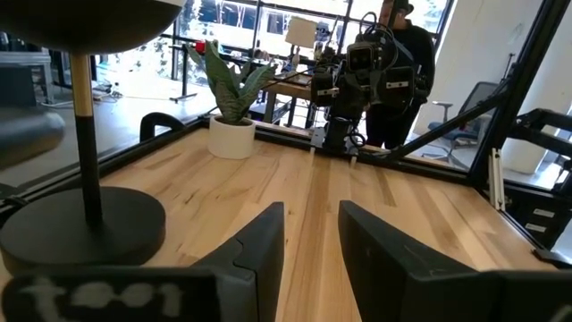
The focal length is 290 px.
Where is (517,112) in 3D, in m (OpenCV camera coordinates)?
(0.521, -0.119, 0.651)

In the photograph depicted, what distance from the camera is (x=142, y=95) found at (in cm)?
405.6

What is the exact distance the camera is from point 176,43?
14.340ft

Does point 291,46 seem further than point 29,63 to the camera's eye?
No

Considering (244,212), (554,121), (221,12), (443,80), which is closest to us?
(244,212)

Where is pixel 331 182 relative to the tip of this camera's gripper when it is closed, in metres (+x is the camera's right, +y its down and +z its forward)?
(0.080, 0.019, 0.495)

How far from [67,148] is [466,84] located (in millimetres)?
4371

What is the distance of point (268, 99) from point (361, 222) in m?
2.101

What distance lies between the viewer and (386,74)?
55.1cm

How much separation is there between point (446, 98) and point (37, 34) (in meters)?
4.244

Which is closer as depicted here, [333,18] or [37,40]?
[37,40]

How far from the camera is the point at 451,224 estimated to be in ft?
1.735

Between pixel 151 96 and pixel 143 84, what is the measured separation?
0.472 m

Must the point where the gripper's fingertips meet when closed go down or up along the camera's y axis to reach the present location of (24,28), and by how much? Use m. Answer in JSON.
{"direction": "up", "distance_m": 0.114}

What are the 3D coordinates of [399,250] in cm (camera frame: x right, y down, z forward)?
(2.6, 2.0, 6.8)

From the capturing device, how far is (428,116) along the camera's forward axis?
360.2 cm

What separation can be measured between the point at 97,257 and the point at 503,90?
0.804 metres

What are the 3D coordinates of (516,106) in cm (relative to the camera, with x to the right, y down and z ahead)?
(51.4, -13.0, 64.5)

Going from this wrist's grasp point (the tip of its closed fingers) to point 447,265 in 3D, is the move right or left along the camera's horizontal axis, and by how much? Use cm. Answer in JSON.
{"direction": "right", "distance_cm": 2.4}

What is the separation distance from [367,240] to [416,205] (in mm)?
553

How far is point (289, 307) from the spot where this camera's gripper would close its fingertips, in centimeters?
22.7

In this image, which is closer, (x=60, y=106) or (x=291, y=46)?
(x=291, y=46)

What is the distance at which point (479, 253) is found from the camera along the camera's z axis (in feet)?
1.484

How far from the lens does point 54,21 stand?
7.77 inches

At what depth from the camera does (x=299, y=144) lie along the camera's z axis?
773 millimetres

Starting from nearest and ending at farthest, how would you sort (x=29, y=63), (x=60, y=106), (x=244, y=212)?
(x=244, y=212) < (x=29, y=63) < (x=60, y=106)

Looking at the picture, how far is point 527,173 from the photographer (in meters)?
3.295
